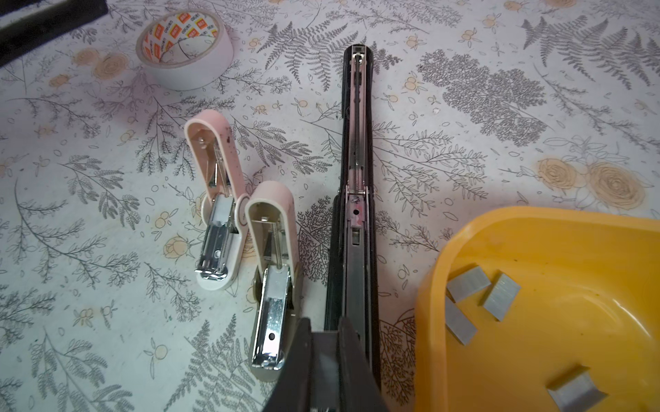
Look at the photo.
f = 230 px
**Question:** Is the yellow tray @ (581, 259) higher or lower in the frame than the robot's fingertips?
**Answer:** higher

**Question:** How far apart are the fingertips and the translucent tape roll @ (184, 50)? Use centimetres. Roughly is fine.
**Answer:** 32cm

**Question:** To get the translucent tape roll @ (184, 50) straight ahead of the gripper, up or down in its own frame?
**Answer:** up

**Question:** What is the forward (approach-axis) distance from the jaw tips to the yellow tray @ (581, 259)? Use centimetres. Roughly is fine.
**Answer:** 5cm

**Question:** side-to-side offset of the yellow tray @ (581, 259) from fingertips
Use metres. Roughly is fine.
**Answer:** 0.16m to the right

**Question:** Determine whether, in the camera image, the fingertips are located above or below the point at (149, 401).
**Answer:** above

